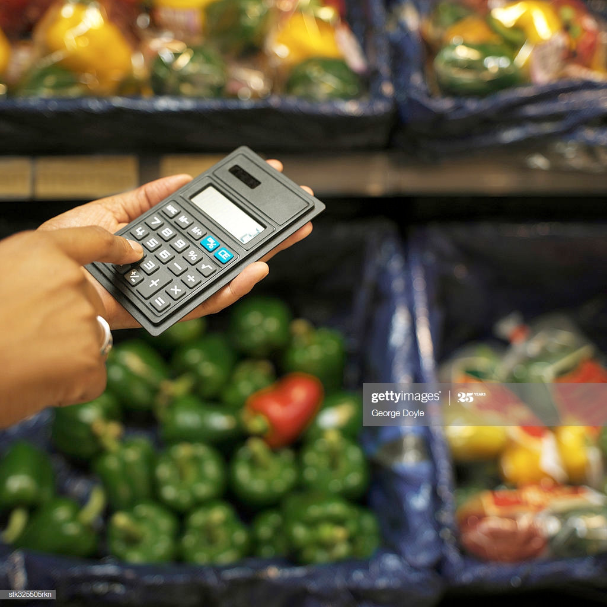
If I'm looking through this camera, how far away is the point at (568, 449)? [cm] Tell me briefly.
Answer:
About 69.8 centimetres.
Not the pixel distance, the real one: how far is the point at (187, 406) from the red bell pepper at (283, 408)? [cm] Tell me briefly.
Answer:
Estimated: 9.0 centimetres.
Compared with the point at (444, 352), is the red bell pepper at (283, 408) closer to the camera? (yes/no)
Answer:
Yes.
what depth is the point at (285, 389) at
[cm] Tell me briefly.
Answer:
It's roughly 73.2 centimetres from the lens.
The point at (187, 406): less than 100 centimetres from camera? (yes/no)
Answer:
Yes.
